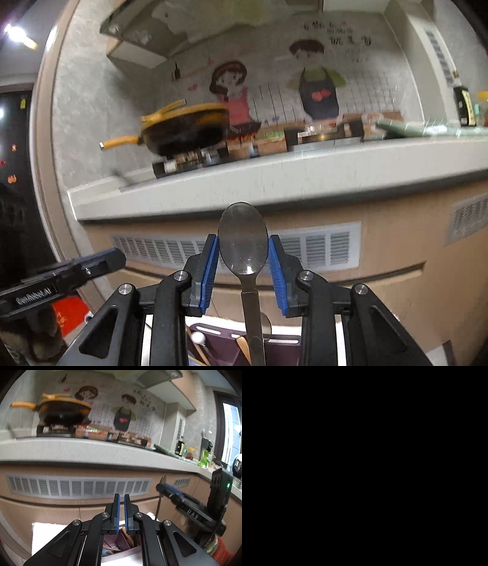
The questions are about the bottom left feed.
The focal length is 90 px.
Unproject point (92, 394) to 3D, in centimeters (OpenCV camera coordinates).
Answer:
(-24.5, -66.5, 56.0)

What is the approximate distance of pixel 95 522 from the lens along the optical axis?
0.067 meters

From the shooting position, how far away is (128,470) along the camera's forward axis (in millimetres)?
311

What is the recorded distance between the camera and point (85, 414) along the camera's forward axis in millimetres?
376

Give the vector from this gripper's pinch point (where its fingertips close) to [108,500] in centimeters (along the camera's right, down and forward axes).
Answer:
(-4.7, 6.8, 19.5)

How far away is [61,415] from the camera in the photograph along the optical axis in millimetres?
292

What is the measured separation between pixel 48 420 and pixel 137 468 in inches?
17.97

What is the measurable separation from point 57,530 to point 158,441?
3.998 feet

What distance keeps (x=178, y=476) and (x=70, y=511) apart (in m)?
0.580

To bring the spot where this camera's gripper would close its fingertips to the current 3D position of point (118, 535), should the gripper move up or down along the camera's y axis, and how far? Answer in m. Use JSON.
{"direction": "down", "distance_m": 0.176}

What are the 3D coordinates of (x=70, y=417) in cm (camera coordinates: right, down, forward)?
(-23.8, -25.4, 33.1)

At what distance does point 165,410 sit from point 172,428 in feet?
0.964

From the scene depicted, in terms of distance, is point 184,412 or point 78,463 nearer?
point 78,463

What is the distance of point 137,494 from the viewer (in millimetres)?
375

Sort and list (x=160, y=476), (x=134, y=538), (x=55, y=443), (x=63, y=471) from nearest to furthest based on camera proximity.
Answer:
(x=55, y=443), (x=63, y=471), (x=134, y=538), (x=160, y=476)

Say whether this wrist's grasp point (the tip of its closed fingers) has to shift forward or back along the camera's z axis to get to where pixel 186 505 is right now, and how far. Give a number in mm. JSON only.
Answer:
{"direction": "back", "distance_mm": 25}

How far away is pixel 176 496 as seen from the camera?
0.141 m

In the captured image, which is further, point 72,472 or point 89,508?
point 89,508

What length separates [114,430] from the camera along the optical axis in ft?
2.573

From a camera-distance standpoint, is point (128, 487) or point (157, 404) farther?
point (157, 404)

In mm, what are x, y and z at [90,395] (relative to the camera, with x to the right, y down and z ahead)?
(-259, -651, 558)

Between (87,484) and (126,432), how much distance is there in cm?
72.7

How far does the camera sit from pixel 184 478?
532mm

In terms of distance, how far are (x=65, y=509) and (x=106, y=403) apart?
2.722 ft

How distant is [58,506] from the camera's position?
10.33 inches

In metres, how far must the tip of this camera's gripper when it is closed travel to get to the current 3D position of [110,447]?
0.142

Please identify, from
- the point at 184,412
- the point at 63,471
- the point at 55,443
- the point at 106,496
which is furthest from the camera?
the point at 184,412
